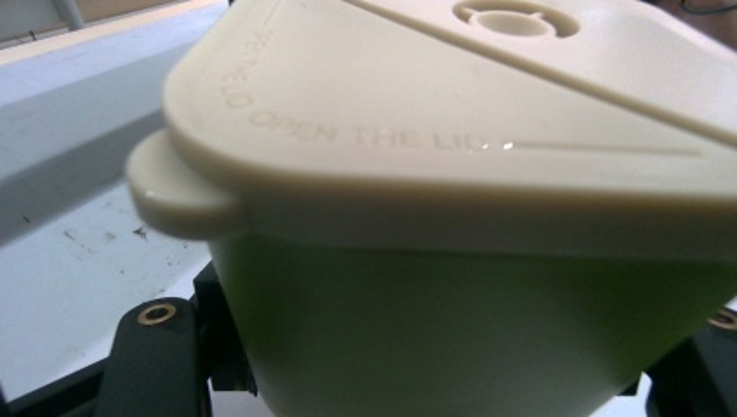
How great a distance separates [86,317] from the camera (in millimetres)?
149

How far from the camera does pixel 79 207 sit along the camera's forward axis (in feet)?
0.626

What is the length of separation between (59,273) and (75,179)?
68 millimetres

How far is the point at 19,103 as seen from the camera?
259mm

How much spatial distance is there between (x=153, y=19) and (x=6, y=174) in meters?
0.251

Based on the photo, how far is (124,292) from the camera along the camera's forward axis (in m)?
0.158

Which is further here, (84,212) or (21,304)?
(84,212)

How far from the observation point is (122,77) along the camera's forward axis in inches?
11.58

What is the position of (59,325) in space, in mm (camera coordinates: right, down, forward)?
(-120, 45, 145)

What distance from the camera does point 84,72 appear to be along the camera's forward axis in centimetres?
29.7

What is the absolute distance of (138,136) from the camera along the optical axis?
239 millimetres

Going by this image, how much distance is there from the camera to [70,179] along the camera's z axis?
206mm

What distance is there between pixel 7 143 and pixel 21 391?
0.173 m

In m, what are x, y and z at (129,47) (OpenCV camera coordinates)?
(-0.214, -0.144, 0.335)

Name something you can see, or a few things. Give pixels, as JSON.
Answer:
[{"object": "cream snap lid", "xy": [452, 131]}]

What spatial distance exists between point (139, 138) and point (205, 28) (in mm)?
196

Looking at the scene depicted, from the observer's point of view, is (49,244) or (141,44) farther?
(141,44)

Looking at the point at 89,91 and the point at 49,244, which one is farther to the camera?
the point at 89,91
